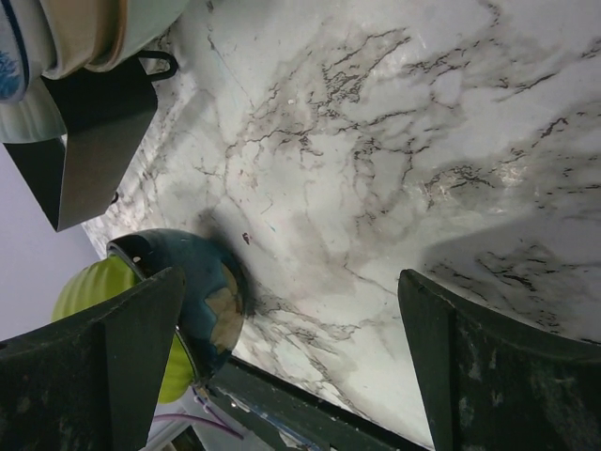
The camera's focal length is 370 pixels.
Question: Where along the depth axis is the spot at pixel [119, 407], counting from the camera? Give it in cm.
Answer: ~9.8 cm

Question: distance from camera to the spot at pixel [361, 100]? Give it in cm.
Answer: ~13.7 cm

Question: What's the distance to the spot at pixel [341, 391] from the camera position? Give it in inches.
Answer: ~10.1 in

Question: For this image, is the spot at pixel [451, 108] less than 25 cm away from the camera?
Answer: Yes

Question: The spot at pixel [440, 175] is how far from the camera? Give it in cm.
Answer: ~12.8 cm

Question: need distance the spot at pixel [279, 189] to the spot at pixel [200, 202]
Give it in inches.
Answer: ~4.1 in

